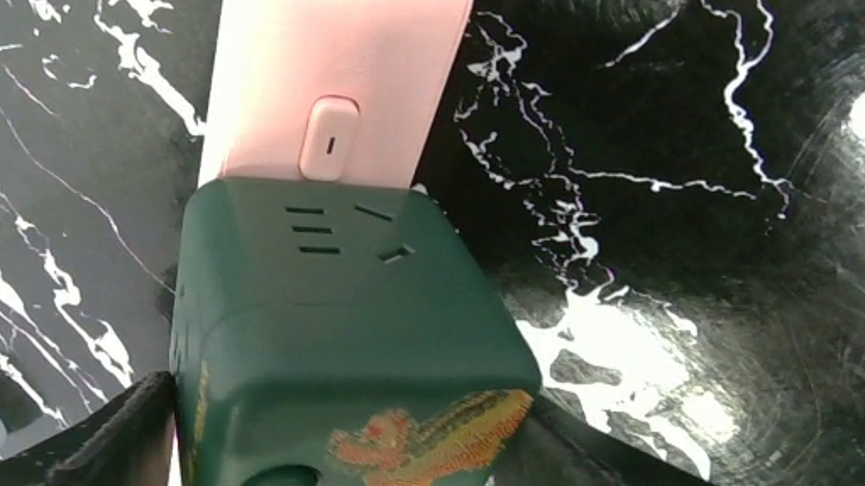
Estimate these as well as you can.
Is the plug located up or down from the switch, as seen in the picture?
down
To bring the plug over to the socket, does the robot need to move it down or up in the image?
up
